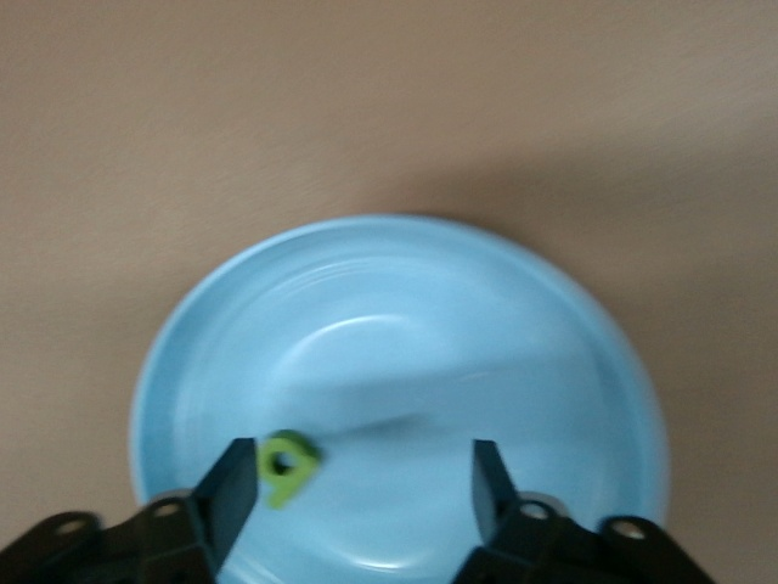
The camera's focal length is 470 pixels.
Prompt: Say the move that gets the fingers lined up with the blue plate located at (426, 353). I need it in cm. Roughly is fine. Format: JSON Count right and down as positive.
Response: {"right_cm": 2, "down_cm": -4}

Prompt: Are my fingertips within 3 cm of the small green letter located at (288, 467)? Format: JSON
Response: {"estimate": false}

